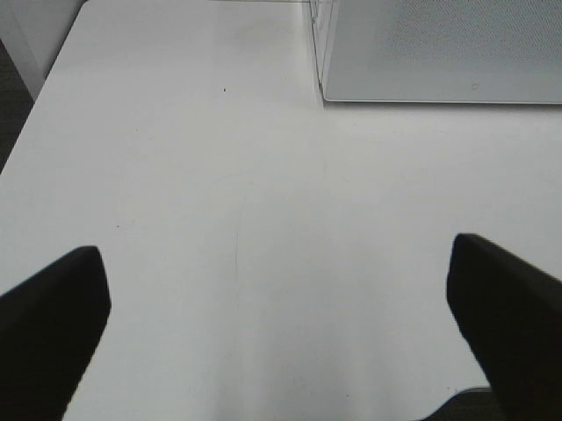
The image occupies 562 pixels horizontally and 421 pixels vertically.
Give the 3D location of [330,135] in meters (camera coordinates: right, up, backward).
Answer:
(0.061, 0.066, -0.510)

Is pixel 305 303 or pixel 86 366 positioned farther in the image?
pixel 305 303

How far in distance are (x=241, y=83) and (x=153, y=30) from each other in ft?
0.58

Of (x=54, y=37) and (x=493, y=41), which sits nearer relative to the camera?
(x=493, y=41)

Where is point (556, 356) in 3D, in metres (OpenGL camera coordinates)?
(0.051, -0.031, -0.081)

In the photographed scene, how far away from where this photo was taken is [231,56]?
1.961 ft

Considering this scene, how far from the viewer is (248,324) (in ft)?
1.20

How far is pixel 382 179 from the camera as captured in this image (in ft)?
1.55

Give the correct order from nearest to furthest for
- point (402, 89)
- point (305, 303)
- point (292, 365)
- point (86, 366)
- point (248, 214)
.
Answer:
1. point (86, 366)
2. point (292, 365)
3. point (305, 303)
4. point (248, 214)
5. point (402, 89)

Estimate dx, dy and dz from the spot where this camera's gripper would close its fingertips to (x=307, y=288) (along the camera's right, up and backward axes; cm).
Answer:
(2.6, -5.6, -26.7)

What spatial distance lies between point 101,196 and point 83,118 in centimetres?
12.3

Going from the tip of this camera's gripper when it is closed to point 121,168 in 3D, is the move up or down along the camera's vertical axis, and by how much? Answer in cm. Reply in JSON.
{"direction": "up", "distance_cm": 5.6}

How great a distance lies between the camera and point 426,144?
506 millimetres

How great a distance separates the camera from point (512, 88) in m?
0.52

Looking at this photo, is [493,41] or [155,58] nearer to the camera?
[493,41]

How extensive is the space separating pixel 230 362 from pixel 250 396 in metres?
0.03

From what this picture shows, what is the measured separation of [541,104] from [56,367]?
0.62 metres

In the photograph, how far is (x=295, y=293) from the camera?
15.15 inches

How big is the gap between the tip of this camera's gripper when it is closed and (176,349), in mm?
263

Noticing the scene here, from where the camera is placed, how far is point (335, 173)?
18.67 inches

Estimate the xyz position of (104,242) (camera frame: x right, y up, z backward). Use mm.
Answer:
(-164, -48, -409)

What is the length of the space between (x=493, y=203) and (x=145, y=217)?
0.36m

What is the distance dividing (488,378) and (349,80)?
42.8cm

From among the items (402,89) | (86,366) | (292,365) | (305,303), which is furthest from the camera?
(402,89)

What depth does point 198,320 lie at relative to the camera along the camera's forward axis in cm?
36.6

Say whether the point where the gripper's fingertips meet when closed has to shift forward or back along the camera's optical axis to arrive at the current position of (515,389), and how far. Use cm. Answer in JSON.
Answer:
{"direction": "back", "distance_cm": 2.6}

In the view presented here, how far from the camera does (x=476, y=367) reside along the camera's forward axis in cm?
35.3
